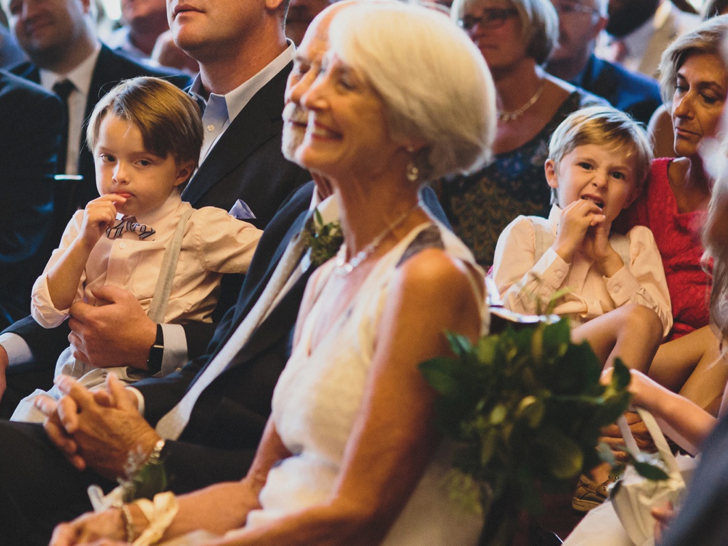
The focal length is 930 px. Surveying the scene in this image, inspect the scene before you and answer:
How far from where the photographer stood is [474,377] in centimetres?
157

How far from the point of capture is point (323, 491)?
1.74m

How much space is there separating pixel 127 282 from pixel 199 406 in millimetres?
699

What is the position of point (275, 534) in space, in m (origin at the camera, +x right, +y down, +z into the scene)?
(-0.15, 0.45, 1.60)

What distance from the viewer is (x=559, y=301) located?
9.94 feet

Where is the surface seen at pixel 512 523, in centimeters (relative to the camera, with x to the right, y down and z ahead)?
(29, 49, 184)

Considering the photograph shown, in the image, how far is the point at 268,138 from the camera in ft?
9.53

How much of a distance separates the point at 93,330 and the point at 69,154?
2.26m

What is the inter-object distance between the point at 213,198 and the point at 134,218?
0.25 meters

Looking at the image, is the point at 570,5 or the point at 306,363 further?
the point at 570,5

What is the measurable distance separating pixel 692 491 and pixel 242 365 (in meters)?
1.14

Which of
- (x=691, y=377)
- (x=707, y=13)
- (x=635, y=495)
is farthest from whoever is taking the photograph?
(x=707, y=13)

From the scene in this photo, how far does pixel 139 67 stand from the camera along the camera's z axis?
15.2ft

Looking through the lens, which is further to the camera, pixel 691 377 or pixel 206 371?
pixel 691 377

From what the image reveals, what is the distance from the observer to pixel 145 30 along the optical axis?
6512 millimetres

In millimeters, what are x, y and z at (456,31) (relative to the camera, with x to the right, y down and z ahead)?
(177, -460, 1778)

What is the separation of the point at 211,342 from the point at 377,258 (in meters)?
0.79

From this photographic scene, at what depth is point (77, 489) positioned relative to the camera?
2.30m

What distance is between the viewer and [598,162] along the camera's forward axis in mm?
3051

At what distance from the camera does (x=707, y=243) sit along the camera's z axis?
7.67 ft

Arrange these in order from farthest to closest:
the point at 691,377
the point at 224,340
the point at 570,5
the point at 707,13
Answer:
1. the point at 570,5
2. the point at 707,13
3. the point at 691,377
4. the point at 224,340

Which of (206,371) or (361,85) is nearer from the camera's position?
(361,85)

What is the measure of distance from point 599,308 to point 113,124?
161 centimetres
